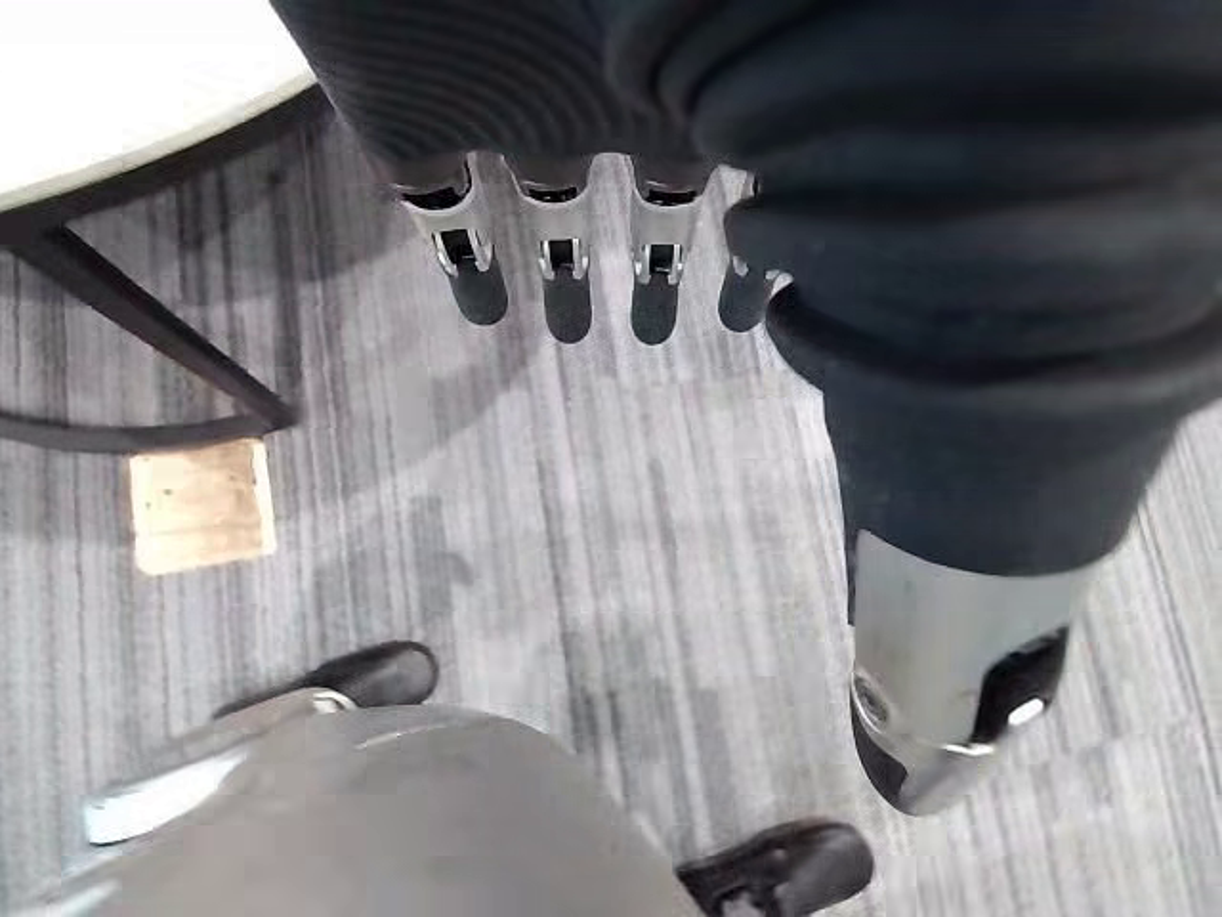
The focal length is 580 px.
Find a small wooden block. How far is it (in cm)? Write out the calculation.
Pixel: (201, 501)
Endpoints: (193, 450), (209, 564)
Apparent span = √((209 − 193)² + (564 − 450)²) = 115 px
Real span ≈ 10.3 cm
Distance = focal length × real span / apparent span = 580 × 10.3 / 115 = 51.9 cm
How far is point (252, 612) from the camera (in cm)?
50.9
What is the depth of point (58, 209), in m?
0.217
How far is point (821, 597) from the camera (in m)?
0.623
